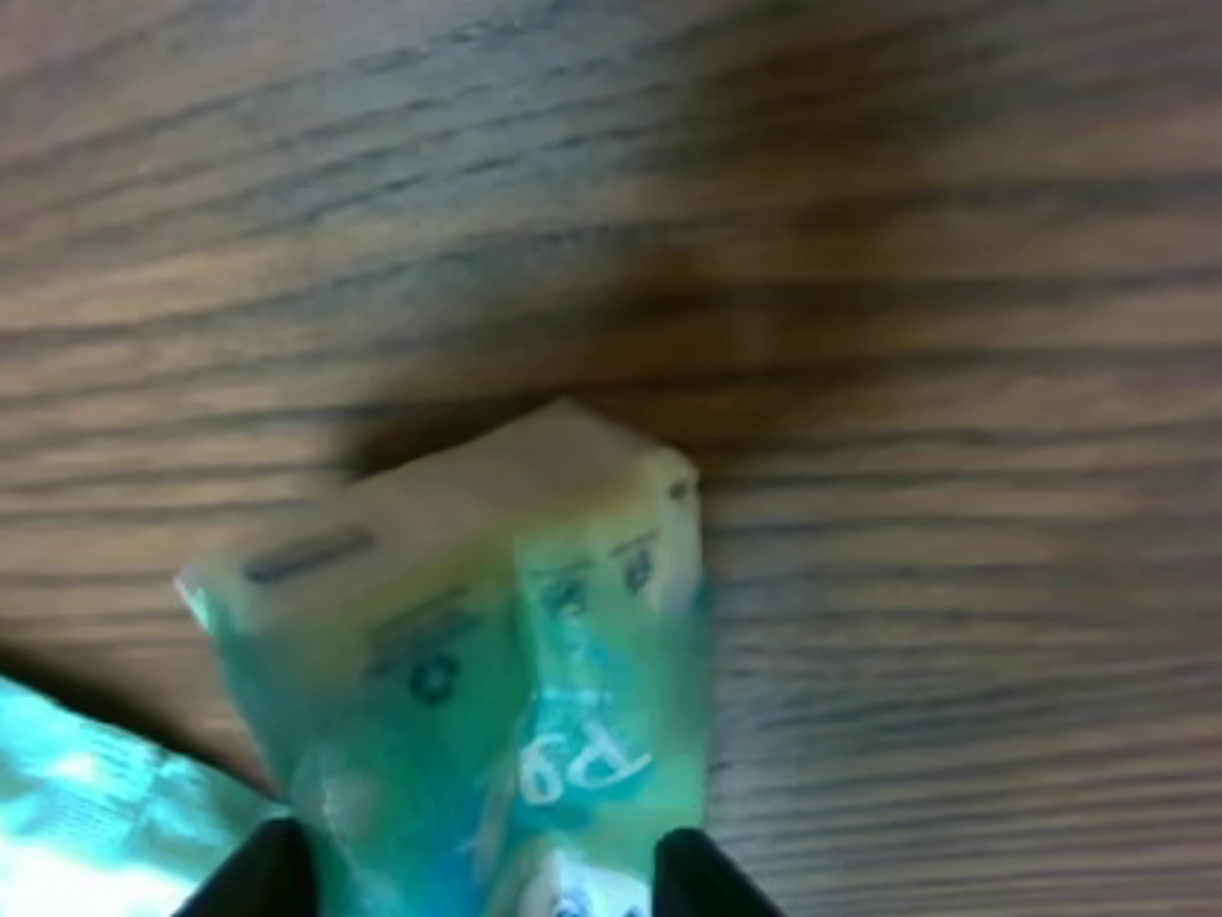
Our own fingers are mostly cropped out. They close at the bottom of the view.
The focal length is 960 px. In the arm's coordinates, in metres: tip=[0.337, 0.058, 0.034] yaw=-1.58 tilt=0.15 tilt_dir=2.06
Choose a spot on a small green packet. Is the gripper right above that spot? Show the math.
Small green packet: pixel (7, 836)
Where the gripper would land: (503, 875)
Gap right in the picture ~ -0.075 m
Gap up in the picture ~ -0.028 m, ignoring height (the point only appears above the landing spot because of the viewpoint)
Picture right, in the arm's axes = (cos(yaw), sin(yaw)) = (cos(-1.58), sin(-1.58)) = (-0.009, -1.000)
Picture up, in the arm's axes = (-sin(yaw), cos(yaw)) = (1.000, -0.009)
Move = gap right * picture right + gap up * picture up = -0.075 * (-0.009, -1.000) + (-0.028) * (1.000, -0.009) = (-0.027, 0.075) m
Target = tip + move = (0.337, 0.058) + (-0.027, 0.075) = (0.310, 0.133) m
Distance to move = sqrt((-0.027)**2 + 0.075**2) = 0.080 m
Lined up (within 0.02 m)? 0.080 >= 0.02, so no
